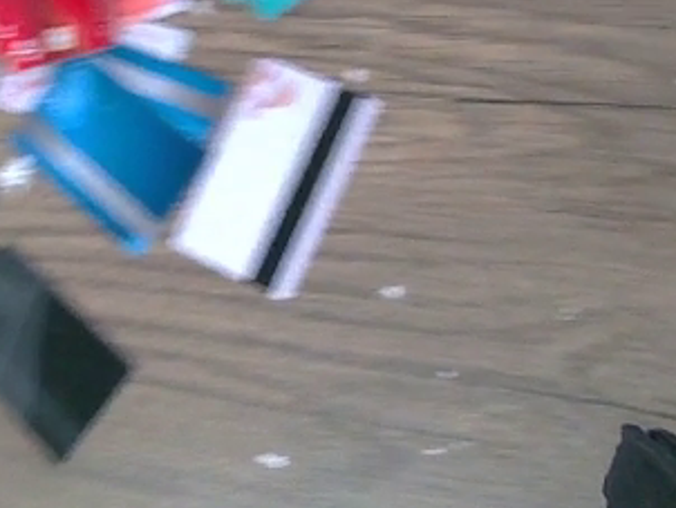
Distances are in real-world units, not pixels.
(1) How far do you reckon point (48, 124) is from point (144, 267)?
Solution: 8 centimetres.
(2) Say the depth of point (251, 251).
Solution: 35 centimetres.
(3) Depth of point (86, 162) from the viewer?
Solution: 37 centimetres.
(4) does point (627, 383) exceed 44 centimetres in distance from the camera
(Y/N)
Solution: N.
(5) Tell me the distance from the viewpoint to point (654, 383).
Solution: 31 centimetres.
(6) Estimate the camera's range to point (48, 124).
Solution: 37 centimetres.
